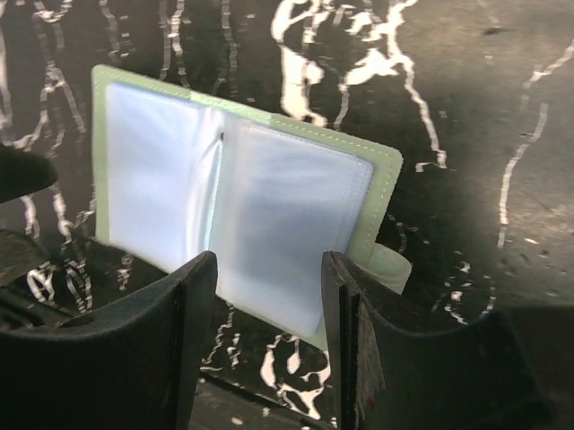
Give the depth of the surface at (263, 184) relative to the camera.
Options: 9.9 centimetres | 15.5 centimetres
Answer: 15.5 centimetres
What's the camera-distance offset of the surface at (294, 169) beyond the surface at (375, 303)?
Options: 6.1 centimetres | 27.0 centimetres | 12.8 centimetres
Answer: 6.1 centimetres
From where the camera is, is the surface at (460, 210) the more distant one compared to the surface at (111, 183)?
Options: No | Yes
Answer: No
The surface at (405, 156) — depth?
Options: 8.5 centimetres | 5.1 centimetres | 14.0 centimetres
Answer: 14.0 centimetres
How far is the surface at (528, 87) from me, looking through this camera?
Options: 20.9 centimetres | 37.0 centimetres | 11.8 centimetres
Answer: 11.8 centimetres
what is distance between the surface at (294, 169) and the surface at (528, 87)
Options: 5.4 centimetres | 14.3 centimetres | 3.3 centimetres | 8.8 centimetres
Answer: 8.8 centimetres
